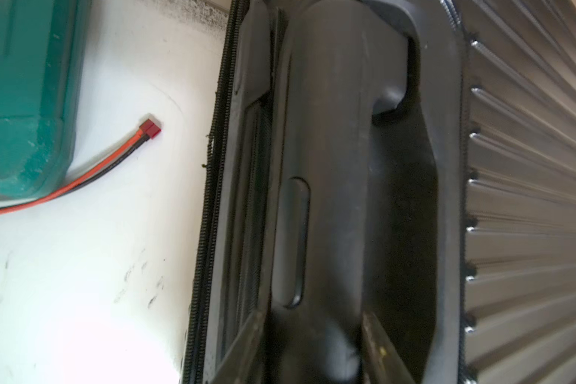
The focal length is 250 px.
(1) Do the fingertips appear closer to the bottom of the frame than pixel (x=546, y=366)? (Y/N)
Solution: N
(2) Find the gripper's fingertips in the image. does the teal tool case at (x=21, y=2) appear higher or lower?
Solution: higher
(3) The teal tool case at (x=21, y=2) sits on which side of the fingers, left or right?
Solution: left
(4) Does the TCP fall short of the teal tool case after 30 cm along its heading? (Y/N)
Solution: N
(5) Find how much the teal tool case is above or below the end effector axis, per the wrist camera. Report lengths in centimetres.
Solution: 11.0 cm up
